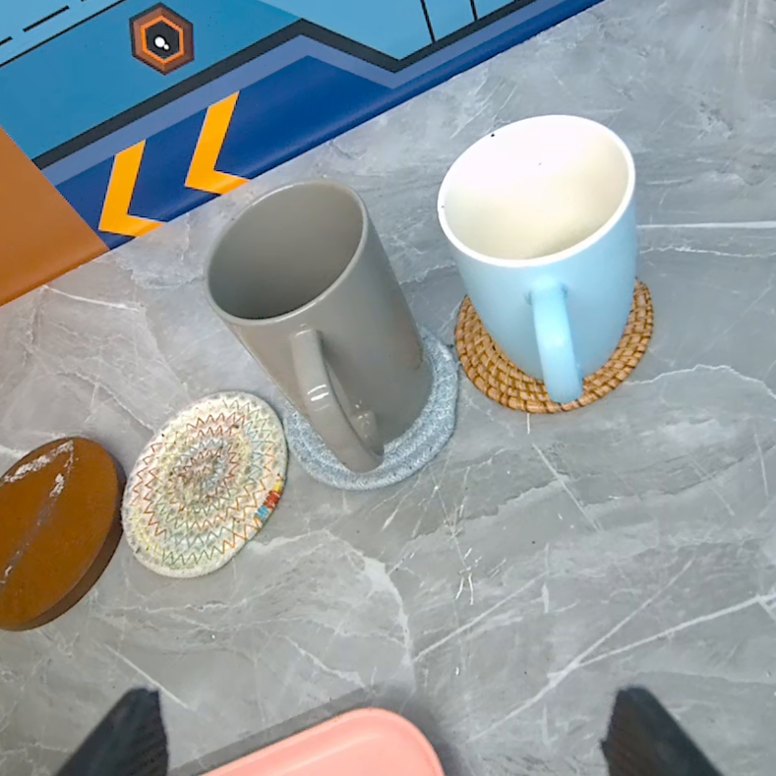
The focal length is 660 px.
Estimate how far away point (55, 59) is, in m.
0.47
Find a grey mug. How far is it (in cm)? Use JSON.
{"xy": [316, 324], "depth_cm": 27.9}
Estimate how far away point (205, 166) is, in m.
0.56
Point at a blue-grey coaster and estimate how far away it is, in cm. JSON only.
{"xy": [421, 443], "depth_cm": 35.3}
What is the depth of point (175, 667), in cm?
33.5
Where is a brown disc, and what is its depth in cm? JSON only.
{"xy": [47, 524], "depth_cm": 39.7}
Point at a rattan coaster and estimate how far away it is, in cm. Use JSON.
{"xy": [211, 467], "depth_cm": 38.7}
